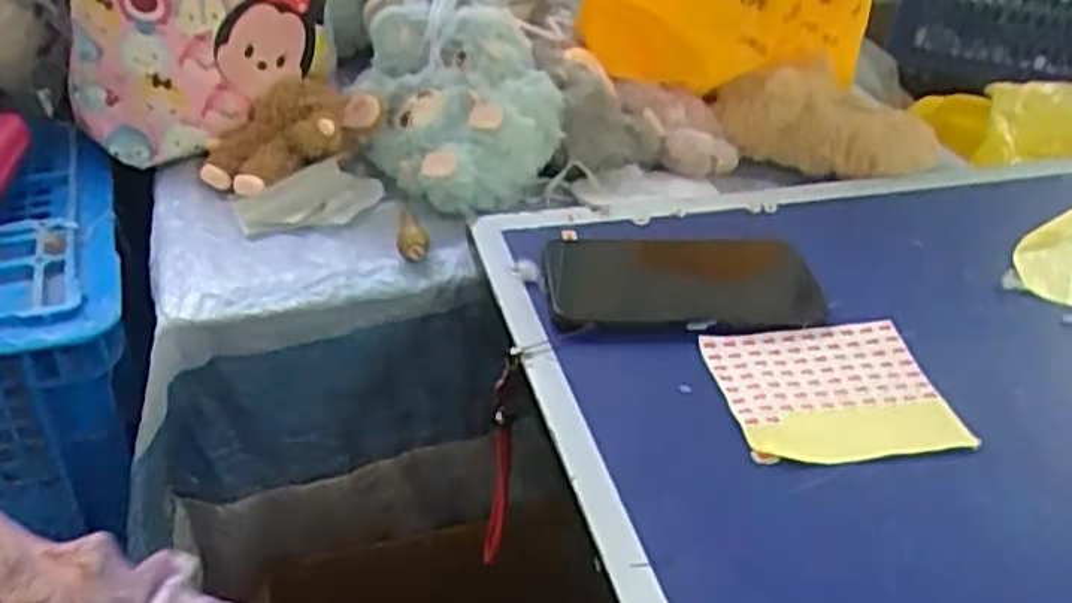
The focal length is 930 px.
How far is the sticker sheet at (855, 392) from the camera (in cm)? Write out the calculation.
Edges: (699, 337), (979, 444)
Physical span: about 16.5 cm
Span in the image = sqrt((979 - 699)^2 + (444 - 337)^2) = 300 px
Distance = focal length * physical span / span in the image = 930 * 16.5 / 300 = 51.1 cm
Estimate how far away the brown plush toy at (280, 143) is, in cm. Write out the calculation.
Edges: (199, 177), (380, 100)
Physical span: about 14.6 cm
Span in the image = sqrt((380 - 199)^2 + (177 - 100)^2) = 197 px
Distance = focal length * physical span / span in the image = 930 * 14.6 / 197 = 68.9 cm
